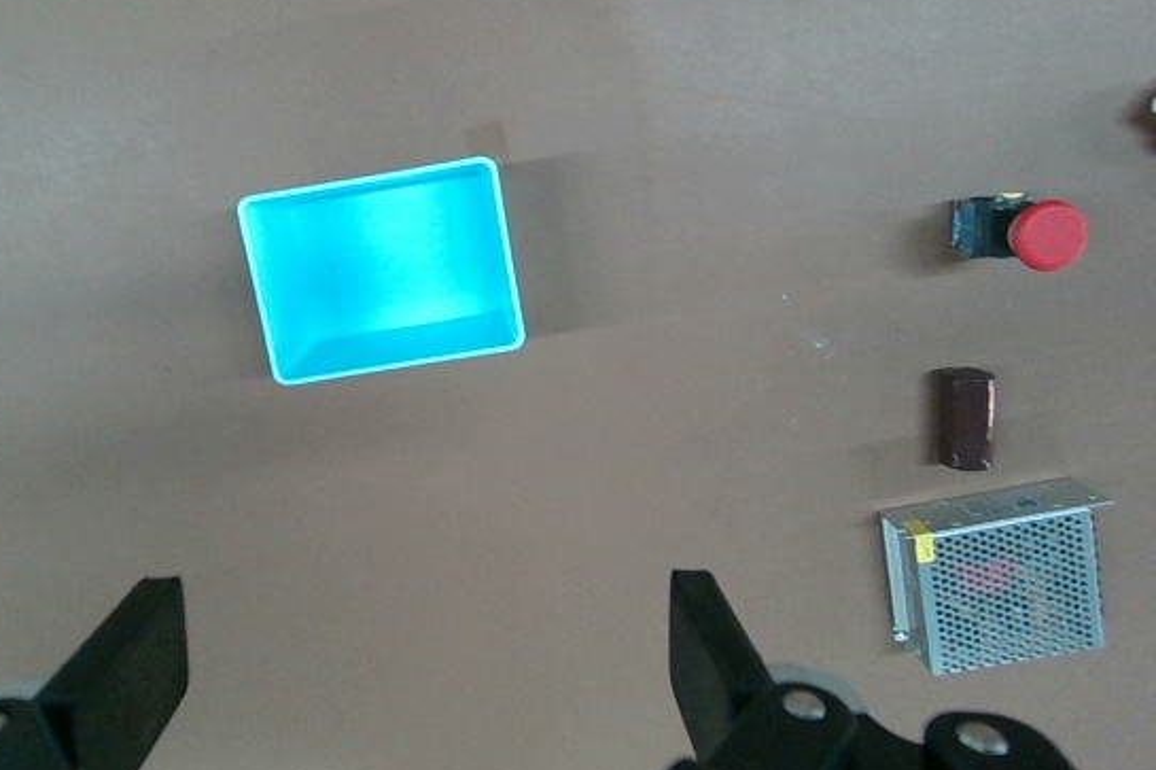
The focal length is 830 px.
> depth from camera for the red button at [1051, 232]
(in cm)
I'd say 43.7 centimeters.
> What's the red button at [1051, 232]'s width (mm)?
39 millimeters or so.
